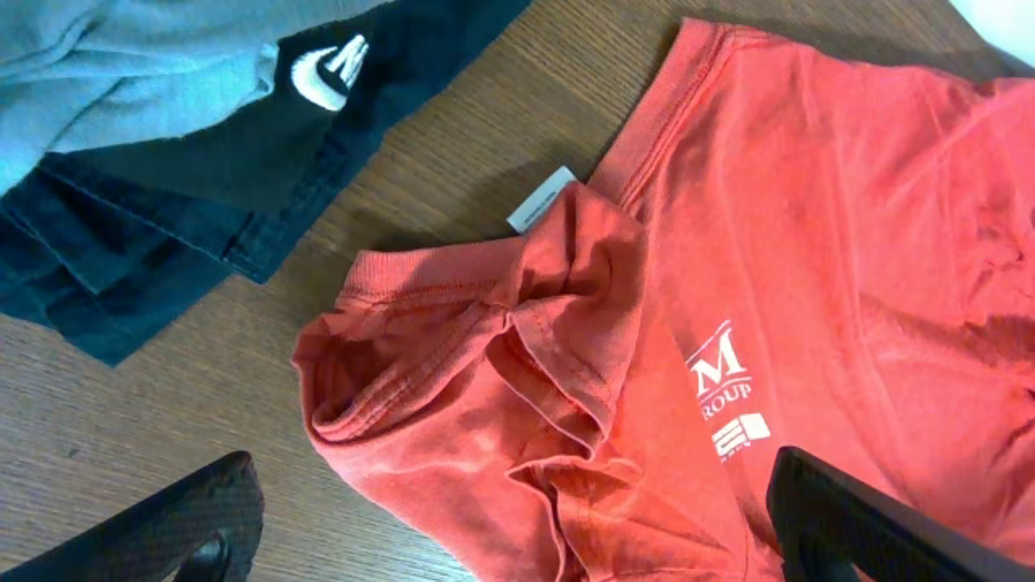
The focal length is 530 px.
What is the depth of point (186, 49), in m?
0.111
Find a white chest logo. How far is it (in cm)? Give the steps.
Location: (317, 91)
Opposite edges: (305, 54), (356, 78)
Size in pixels = sqrt((356 - 305)^2 + (78 - 54)^2) = 56 px
Real size ≈ 1.5 cm
Distance from the camera = focal length * real size / size in pixels = 530 * 1.5 / 56 = 14.2 cm
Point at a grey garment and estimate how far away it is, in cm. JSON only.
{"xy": [126, 71], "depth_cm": 11.3}
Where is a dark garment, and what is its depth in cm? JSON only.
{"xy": [120, 249], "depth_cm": 15.5}
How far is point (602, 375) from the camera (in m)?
0.191
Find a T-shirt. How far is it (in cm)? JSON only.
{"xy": [756, 298], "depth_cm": 25.3}
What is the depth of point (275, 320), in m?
0.194
